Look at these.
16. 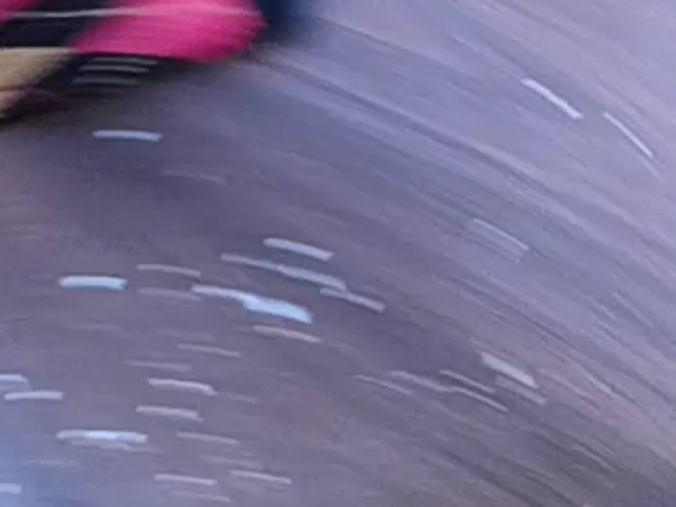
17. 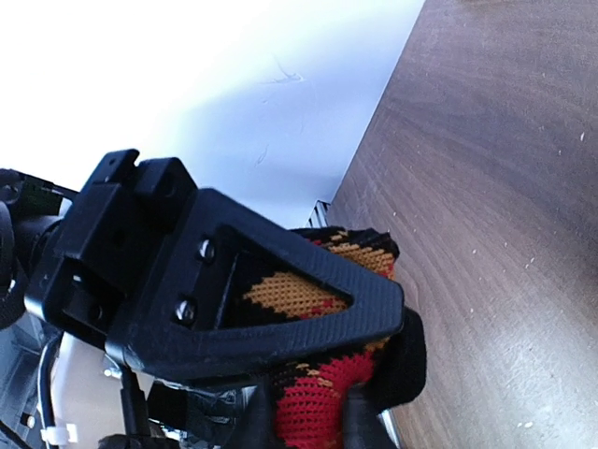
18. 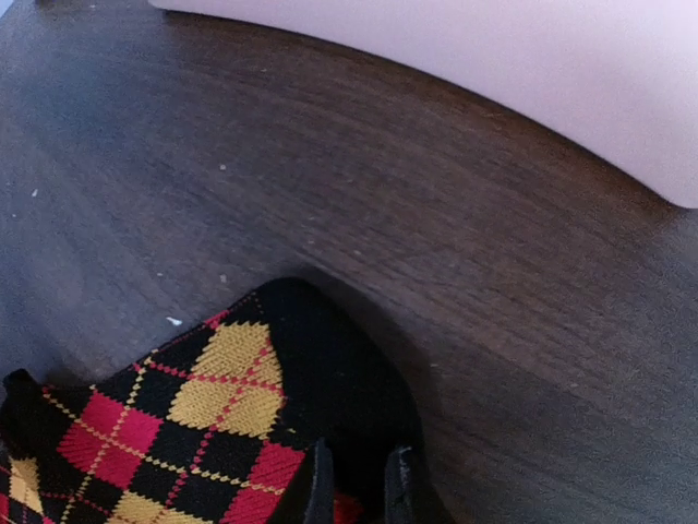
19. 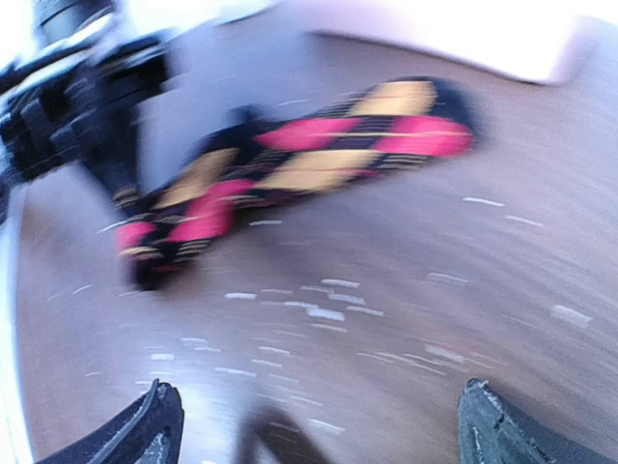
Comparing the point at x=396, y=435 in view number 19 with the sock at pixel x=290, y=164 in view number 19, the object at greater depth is the sock at pixel x=290, y=164 in view number 19.
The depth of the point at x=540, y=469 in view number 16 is 0.132m.
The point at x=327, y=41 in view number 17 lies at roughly 0.485m from the camera.
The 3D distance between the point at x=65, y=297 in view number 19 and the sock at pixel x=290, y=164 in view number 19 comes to 0.179m.
